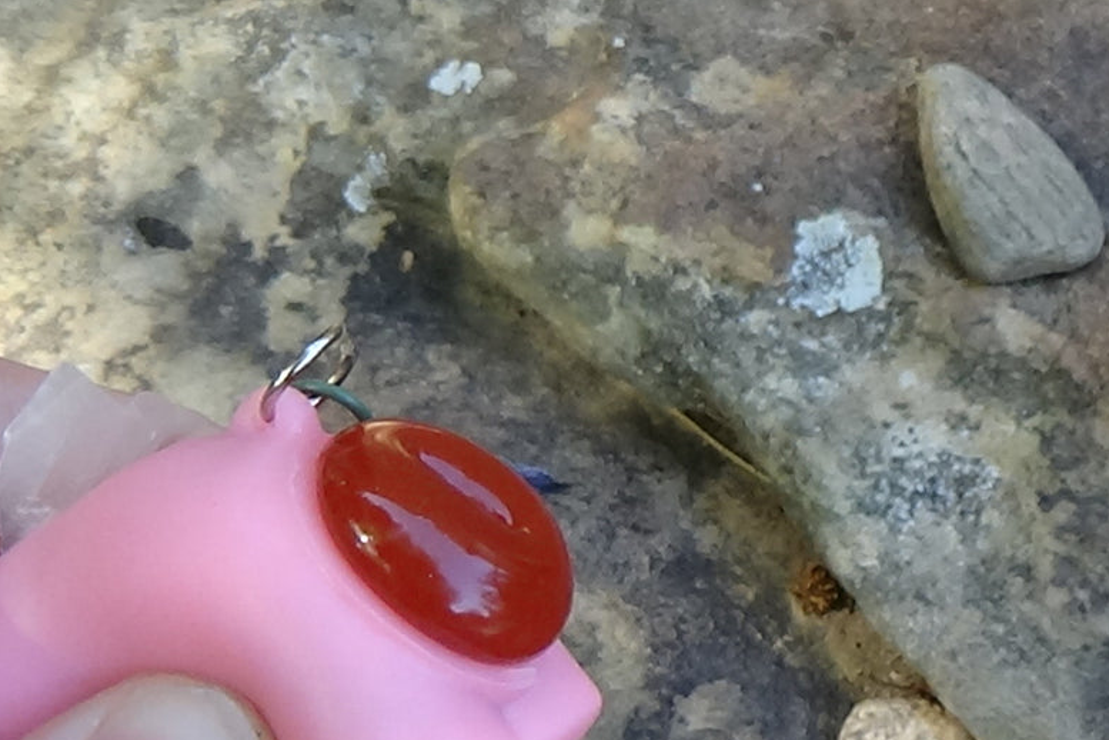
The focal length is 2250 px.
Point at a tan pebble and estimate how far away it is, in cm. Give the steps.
Location: (1001, 182)
Opposite edges: (925, 72), (1062, 272)
Size in the image = √((1062 - 925)² + (272 - 72)²) = 242 px
Real size ≈ 4.2 cm
Distance = focal length · real size / size in the image = 2250 · 4.2 / 242 = 39.0 cm
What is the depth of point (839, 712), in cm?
41.8
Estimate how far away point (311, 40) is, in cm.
44.0
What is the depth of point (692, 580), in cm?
42.2
